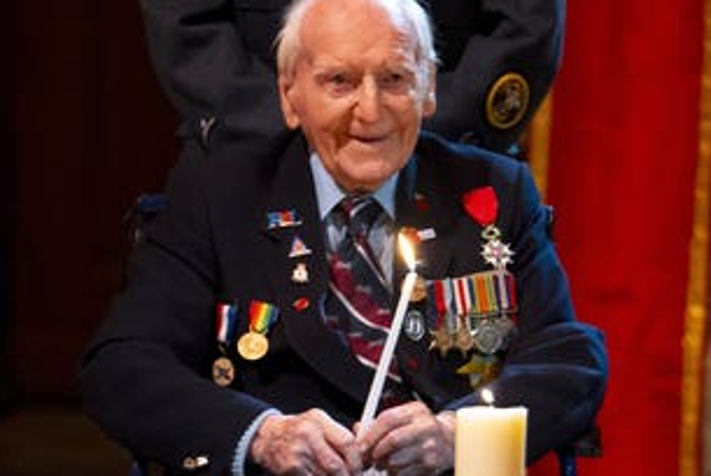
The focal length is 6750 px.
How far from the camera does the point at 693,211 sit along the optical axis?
11.8 m

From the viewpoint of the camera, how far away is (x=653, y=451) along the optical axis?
1189cm

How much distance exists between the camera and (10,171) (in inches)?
925

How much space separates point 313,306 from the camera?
352 inches

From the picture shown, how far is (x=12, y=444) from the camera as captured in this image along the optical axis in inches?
847

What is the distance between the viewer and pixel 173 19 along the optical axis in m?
9.78

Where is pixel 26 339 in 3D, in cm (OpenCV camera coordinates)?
(-115, 36, 2368)

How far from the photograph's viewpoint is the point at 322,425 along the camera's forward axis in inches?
331

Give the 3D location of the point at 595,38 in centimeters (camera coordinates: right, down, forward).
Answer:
(42, -35, 1179)

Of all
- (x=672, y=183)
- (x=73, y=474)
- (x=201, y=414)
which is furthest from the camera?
(x=73, y=474)

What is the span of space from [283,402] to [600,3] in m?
2.91

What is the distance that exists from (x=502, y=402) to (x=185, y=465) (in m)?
0.41

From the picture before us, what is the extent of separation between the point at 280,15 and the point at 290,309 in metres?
1.05

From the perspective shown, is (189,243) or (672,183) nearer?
(189,243)

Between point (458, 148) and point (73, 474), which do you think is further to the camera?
point (73, 474)

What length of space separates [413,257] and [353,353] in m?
0.57

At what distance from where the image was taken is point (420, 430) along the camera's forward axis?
27.6 ft

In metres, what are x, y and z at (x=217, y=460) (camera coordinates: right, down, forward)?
(-0.18, 0.28, 8.59)

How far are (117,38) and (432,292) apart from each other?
14326 millimetres

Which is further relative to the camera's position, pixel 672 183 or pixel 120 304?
pixel 672 183

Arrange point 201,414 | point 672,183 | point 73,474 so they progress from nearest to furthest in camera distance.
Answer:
point 201,414 < point 672,183 < point 73,474

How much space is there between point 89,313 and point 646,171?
11.9 m

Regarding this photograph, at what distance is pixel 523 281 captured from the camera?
358 inches
